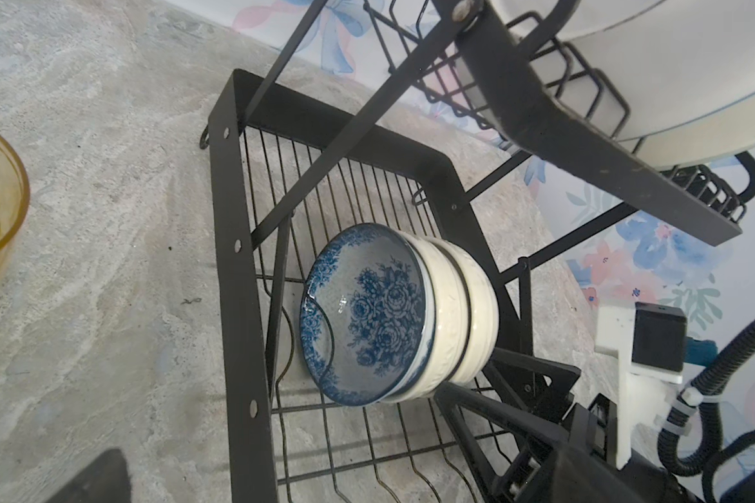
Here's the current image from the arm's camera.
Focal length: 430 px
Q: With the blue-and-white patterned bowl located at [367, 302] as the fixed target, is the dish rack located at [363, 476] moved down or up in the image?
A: up
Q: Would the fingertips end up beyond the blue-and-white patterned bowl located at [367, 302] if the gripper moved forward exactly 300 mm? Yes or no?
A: yes
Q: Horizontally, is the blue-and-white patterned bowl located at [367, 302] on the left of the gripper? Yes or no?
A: no
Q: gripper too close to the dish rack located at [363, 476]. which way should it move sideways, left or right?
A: left
